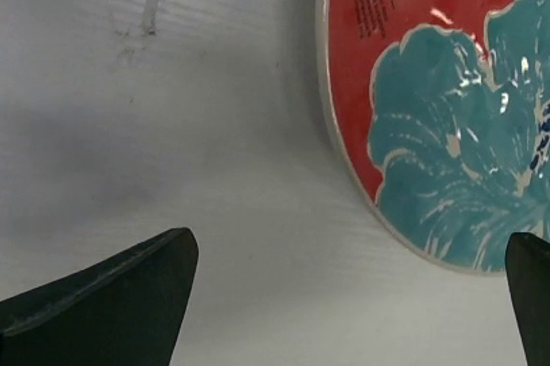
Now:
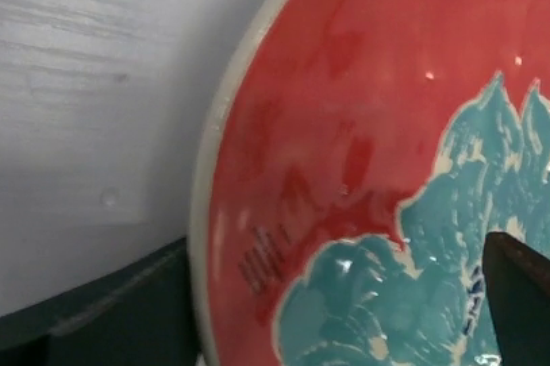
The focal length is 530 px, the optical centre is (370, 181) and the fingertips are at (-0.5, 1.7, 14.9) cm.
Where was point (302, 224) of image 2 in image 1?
out of view
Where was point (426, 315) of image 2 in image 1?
[498, 133]
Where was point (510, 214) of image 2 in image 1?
out of view
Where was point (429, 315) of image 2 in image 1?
[501, 135]
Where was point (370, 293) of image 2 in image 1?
[453, 90]
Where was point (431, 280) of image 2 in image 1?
[507, 100]
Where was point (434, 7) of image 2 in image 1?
out of view
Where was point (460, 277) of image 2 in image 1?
[533, 108]
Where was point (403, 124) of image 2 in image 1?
out of view
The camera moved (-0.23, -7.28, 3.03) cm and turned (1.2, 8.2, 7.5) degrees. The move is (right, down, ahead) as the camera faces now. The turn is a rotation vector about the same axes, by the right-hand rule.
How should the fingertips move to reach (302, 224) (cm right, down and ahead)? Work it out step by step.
In image 1: out of view, so can't triangulate
Estimated depth ≈ 15.2 cm
Right of the camera = (x - centre x) · depth / focal length = (302 - 370) · 15.2 / 530 = -2.0 cm
Down from the camera = (y - centre y) · depth / focal length = (224 - 181) · 15.2 / 530 = 1.2 cm
From the fingertips = (right, down, depth) - fingertips = (-2.0, 1.2, 15.2) - (-0.5, 1.7, 14.9) = (-1.5, -0.5, 0.3) cm
Is that point where the fingertips would close? yes
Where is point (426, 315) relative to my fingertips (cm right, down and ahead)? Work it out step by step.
In image 1: (498, 133)
Lens distortion: small
Corrected for the turn = (498, 133) rotated by (-1.2, -8.2, -7.5) degrees = (414, 134)
Shift in y = 134 - 315 = -181 px
Pixels from centre = 134 - 181 = -47 px
Depth = (focal length · move down - pixels from centre · move ahead) / shift = (530 · (-7.28) - (-47) · 3.03) / (-181) = (-3858.4 - (-142.41)) / (-181) = -3715.99 / (-181) = 20.5 cm
Right of the camera = (x - centre x) · depth / focal length = (426 - 370) · 20.5 / 530 = 2.2 cm
Down from the camera = (y - centre y) · depth / focal length = (315 - 181) · 20.5 / 530 = 5.2 cm
From the fingertips = (right, down, depth) - fingertips = (2.2, 5.2, 20.5) - (-0.5, 1.7, 14.9) = (2.7, 3.5, 5.6) cm
Is that point where the fingertips would close? no
